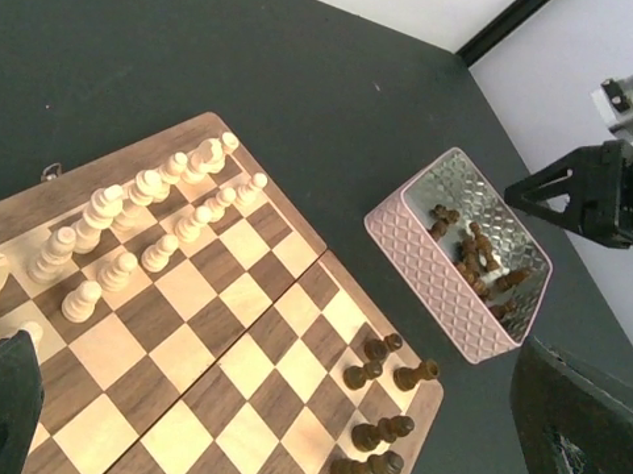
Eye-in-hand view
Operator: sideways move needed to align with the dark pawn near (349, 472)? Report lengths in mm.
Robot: Roughly 41 mm to the right.
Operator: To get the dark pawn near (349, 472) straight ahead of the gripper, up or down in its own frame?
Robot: Move the gripper down.
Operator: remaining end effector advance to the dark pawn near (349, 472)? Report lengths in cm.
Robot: Roughly 12.5 cm.
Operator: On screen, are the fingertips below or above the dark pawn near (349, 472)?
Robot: In the photo, the fingertips are above the dark pawn near (349, 472).
